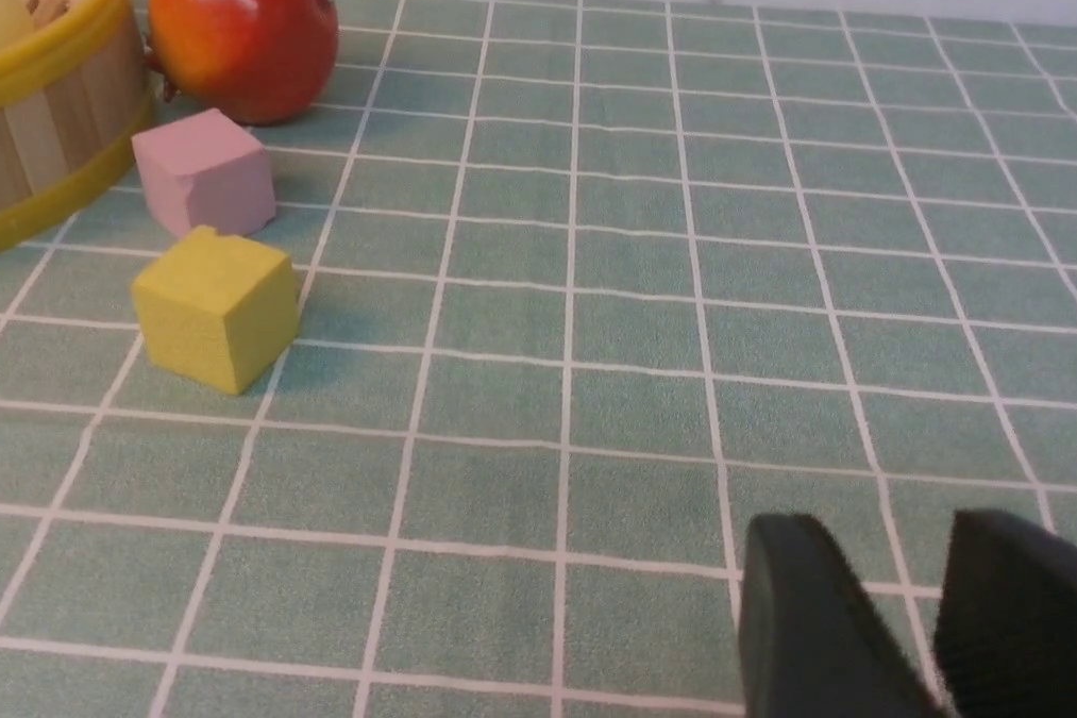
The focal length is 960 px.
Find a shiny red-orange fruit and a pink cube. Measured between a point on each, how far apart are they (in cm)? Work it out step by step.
Shiny red-orange fruit: at (242, 33), depth ~ 38.2 cm
Pink cube: at (203, 171), depth ~ 34.3 cm
Gap across the image ~ 6.2 cm
Depth gap = 38.2 - 34.3 = 3.9 cm
Distance = sqrt(gap across the image**2 + depth gap**2) = sqrt(6.2**2 + 3.9**2) = 7.3 cm
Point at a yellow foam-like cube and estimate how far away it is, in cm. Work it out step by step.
Pixel: (216, 310)
Edges: (137, 276), (294, 338)
Size in the image = sqrt((294 - 137)**2 + (338 - 276)**2) = 169 px
Actual size ~ 5.3 cm
Depth = focal length * actual size / size in the image = 960 * 5.3 / 169 = 30.1 cm
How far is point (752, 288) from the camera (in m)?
0.363
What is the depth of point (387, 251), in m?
0.370
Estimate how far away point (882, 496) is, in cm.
29.2
